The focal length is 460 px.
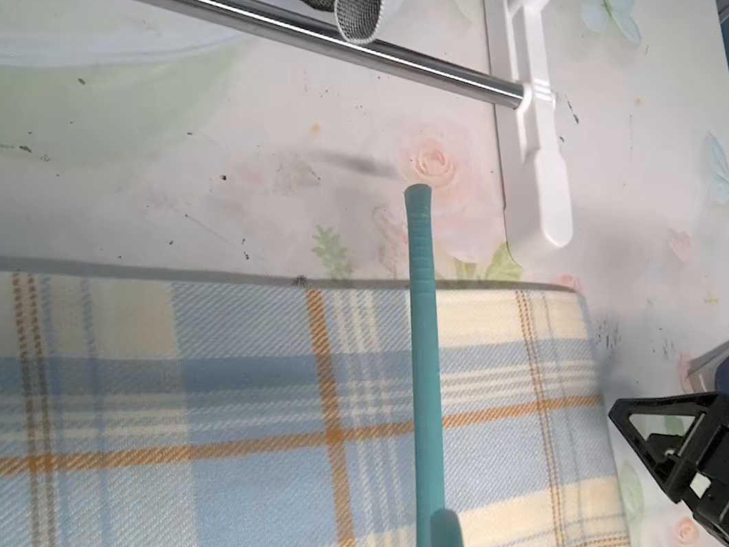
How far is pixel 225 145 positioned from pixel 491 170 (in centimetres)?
19.7

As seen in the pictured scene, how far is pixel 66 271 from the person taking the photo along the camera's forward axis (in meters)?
0.273

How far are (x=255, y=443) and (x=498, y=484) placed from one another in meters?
0.151

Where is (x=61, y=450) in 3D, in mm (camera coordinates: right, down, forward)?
(-133, 76, 229)

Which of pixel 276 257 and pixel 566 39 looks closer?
pixel 276 257

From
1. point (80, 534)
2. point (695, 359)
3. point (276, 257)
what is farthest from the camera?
point (695, 359)

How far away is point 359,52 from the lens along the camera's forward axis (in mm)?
351

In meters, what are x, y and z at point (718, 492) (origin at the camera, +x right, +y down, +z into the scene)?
(0.189, 0.108, 0.204)

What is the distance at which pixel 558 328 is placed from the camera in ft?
1.094

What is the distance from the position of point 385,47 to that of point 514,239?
6.09 inches

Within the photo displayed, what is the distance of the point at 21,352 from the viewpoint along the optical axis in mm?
237

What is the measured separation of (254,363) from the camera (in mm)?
265

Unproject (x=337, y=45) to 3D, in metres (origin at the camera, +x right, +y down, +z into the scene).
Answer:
(-0.013, -0.141, 0.349)

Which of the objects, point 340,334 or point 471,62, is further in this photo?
point 471,62

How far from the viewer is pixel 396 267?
0.330m

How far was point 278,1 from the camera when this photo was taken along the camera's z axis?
0.367 meters

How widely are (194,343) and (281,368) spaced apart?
0.144 feet

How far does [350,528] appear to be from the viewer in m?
0.247

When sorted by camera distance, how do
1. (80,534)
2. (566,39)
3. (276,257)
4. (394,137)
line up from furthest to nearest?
(566,39)
(394,137)
(276,257)
(80,534)

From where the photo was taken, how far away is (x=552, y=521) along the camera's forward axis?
281 mm

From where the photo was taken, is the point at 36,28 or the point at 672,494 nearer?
the point at 672,494

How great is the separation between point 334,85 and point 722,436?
0.330 metres

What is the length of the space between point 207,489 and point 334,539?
0.229 feet
